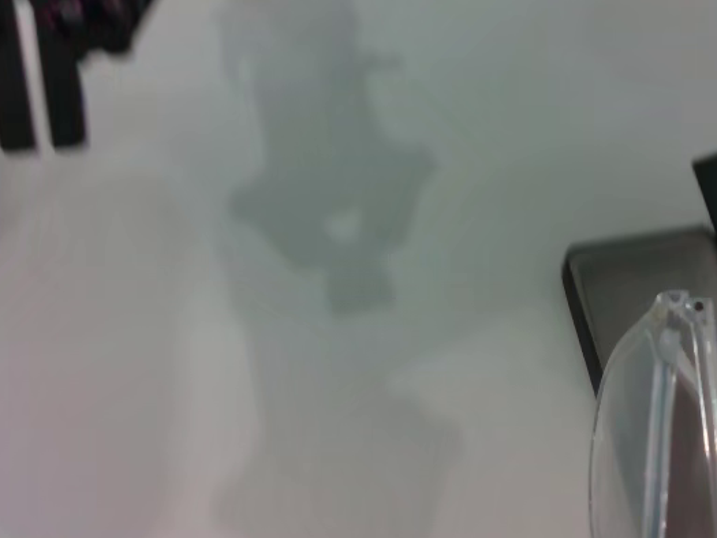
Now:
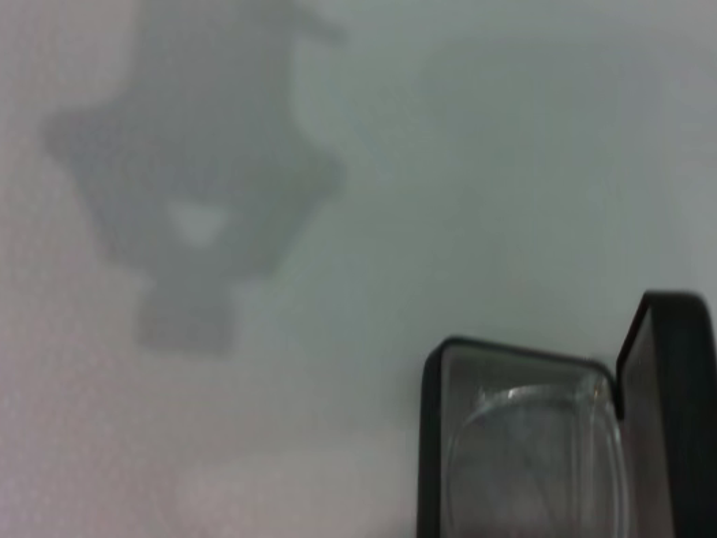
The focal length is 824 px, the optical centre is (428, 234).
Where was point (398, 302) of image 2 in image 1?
[529, 226]
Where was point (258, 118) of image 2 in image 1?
[386, 131]
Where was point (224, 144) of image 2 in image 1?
[369, 158]
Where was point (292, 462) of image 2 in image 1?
[488, 357]
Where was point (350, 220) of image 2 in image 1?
[475, 179]
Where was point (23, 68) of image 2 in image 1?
[226, 158]
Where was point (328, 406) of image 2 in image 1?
[501, 313]
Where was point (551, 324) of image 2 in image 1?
[658, 202]
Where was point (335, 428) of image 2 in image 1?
[510, 327]
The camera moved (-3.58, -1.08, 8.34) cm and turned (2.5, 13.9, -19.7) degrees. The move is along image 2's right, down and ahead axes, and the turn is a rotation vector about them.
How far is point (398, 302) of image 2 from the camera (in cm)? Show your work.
Same point in image 1: (529, 226)
Lens distortion: small
With the camera's turn undone = (529, 226) rotated by (-2.5, -13.9, 19.7) degrees = (323, 262)
Disparity in x = 323 - 398 = -75 px
Pixels from centre = 323 - 428 = -105 px
Depth = (focal length · move right - pixels from centre · move ahead) / disparity = (824 · (-3.58) - (-105) · 8.34) / (-75) = (-2949.92 - (-875.7)) / (-75) = -2074.22 / (-75) = 27.7 cm
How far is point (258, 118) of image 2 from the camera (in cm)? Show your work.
Same point in image 1: (386, 131)
Lens distortion: small
With the camera's turn undone = (386, 131) rotated by (-2.5, -13.9, 19.7) degrees = (217, 120)
Disparity in x = 217 - 258 = -41 px
Pixels from centre = 217 - 428 = -211 px
Depth = (focal length · move right - pixels from centre · move ahead) / disparity = (824 · (-3.58) - (-211) · 8.34) / (-41) = (-2949.92 - (-1759.74)) / (-41) = -1190.18 / (-41) = 29.0 cm
